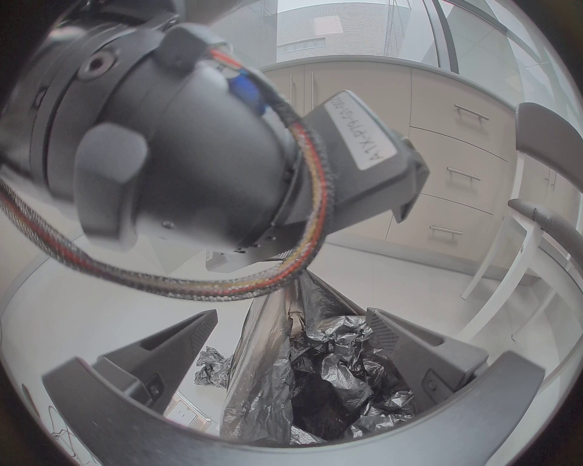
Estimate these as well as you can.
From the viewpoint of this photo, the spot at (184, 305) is 444 mm away.
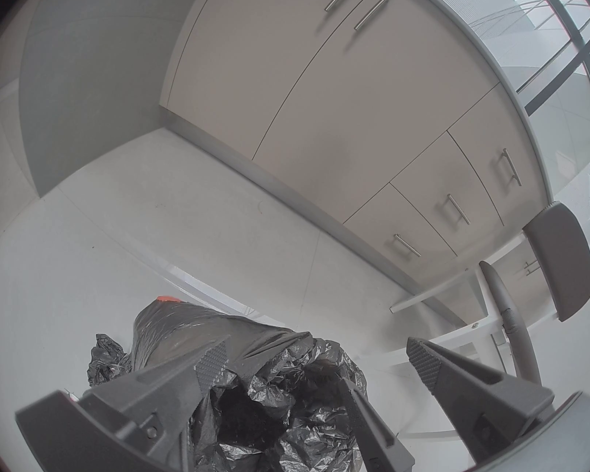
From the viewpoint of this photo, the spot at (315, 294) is 550 mm away.
